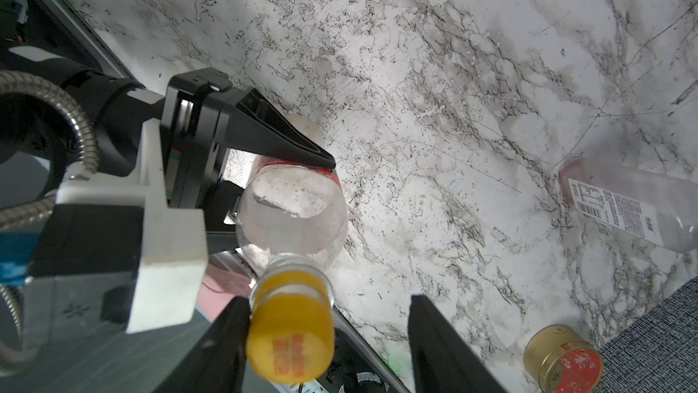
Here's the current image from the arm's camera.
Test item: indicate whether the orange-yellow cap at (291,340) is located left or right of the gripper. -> The orange-yellow cap at (291,340) is positioned to the gripper's left.
